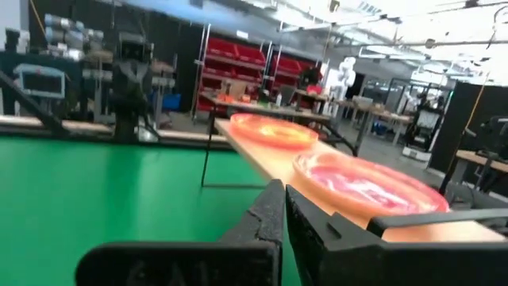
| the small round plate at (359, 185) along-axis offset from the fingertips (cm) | 14.1 |
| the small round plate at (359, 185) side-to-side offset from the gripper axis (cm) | 9.9 right |
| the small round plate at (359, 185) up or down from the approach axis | down |
